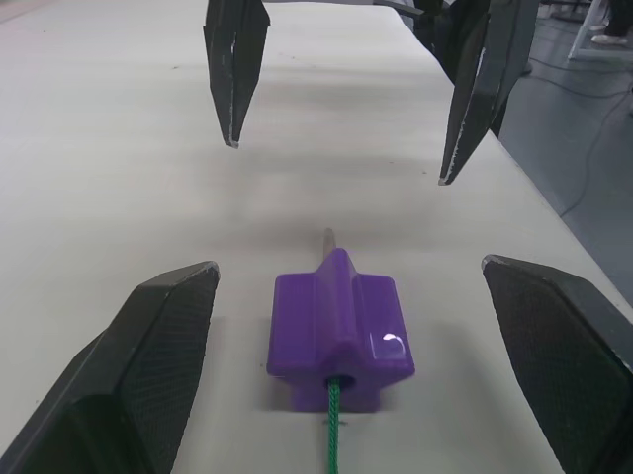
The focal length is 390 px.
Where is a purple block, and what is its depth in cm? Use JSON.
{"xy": [337, 326], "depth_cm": 8.5}
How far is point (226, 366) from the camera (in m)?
0.105
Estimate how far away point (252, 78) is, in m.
0.143
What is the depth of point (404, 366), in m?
0.086
